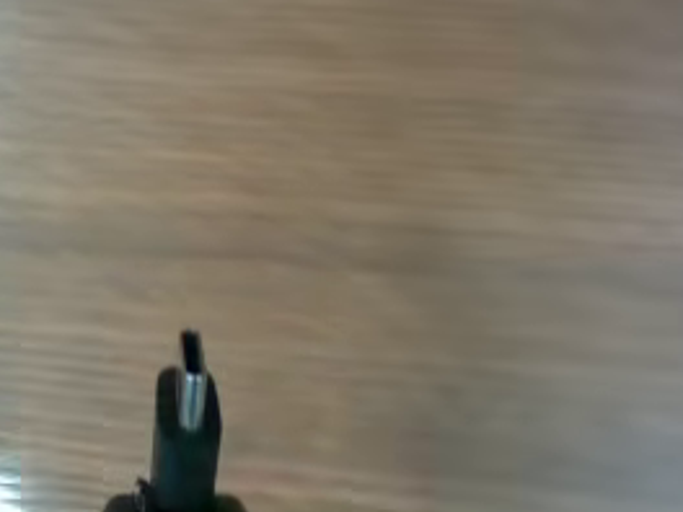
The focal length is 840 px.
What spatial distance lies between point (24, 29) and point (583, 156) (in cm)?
9.1

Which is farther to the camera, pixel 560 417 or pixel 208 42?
pixel 560 417

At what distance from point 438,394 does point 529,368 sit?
0.015 meters

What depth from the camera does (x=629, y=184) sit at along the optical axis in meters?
0.143

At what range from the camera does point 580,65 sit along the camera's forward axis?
137 mm

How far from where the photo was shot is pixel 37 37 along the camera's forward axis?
129mm

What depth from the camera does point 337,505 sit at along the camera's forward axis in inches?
6.08

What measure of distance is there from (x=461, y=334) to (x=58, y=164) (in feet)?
0.241

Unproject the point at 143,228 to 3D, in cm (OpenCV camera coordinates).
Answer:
(-3.4, -0.5, 13.9)

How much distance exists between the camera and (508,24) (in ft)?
0.441

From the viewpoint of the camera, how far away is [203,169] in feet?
0.448

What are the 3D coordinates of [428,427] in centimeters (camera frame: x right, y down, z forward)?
(1.4, 3.0, 15.1)

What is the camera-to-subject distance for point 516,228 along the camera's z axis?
14.3 centimetres

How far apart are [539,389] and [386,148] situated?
49 millimetres

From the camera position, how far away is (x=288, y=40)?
132mm
